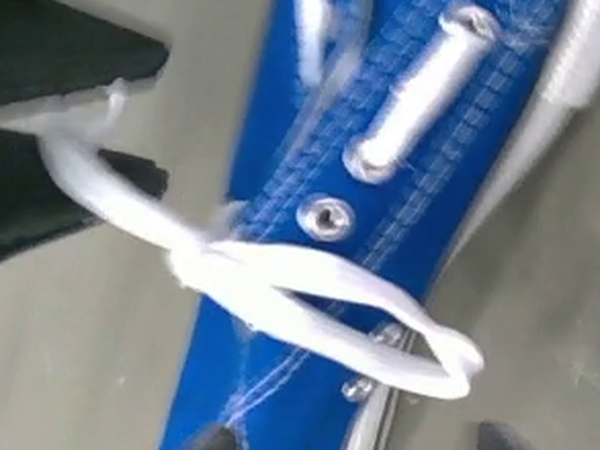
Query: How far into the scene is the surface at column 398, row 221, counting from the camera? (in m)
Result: 0.181 m
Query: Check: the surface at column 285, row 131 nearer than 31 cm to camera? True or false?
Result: True
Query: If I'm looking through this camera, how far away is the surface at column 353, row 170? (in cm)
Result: 17.4 cm
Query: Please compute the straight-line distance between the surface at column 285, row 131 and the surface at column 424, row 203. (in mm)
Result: 56 mm
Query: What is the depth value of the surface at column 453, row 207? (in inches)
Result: 7.3 in
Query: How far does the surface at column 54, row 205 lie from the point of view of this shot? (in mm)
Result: 208 mm
